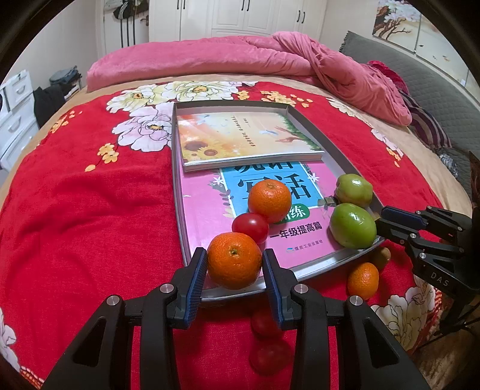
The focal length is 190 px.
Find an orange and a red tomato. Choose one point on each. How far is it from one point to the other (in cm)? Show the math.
Orange: pixel (234, 264), depth ~ 10.5 cm
Red tomato: pixel (250, 224), depth ~ 14.4 cm
Gap across the image ~ 2.4 cm
Depth gap = 14.4 - 10.5 = 3.9 cm
Straight-line distance = sqrt(gap across the image**2 + depth gap**2) = sqrt(2.4**2 + 3.9**2) = 4.6 cm
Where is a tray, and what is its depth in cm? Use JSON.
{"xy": [334, 159], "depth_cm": 24.7}
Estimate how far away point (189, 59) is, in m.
0.47
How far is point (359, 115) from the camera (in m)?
0.43
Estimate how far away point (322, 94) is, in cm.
52.5
